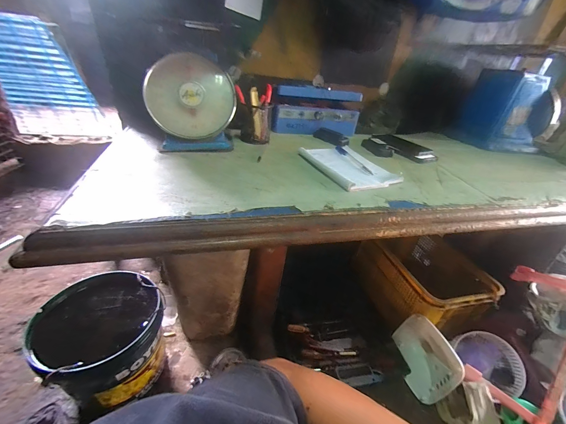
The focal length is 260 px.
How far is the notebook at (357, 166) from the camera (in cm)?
59.4
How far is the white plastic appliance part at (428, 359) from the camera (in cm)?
92.7
